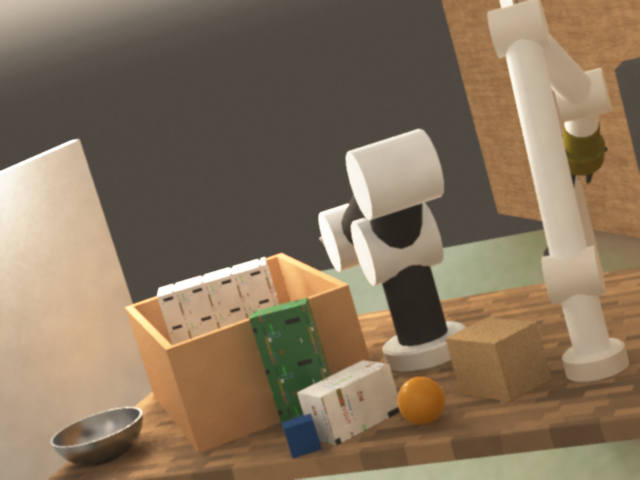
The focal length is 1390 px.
Q: Pick the nearer of the box at column 499, row 358 and the bowl at column 96, row 431.
A: box
Q: The bowl at column 96, row 431 to the block at column 301, row 436, how far (m)? Just the number.
A: 0.47
Q: Tell me how far into the scene the block at column 301, row 436 sits, measured from the camera. (Unit: m) Just the number.
A: 1.97
Q: How far would I have to move to get from the box at column 499, row 358 to point column 637, row 194 in a straight line (m)? Just the number.
A: 4.14
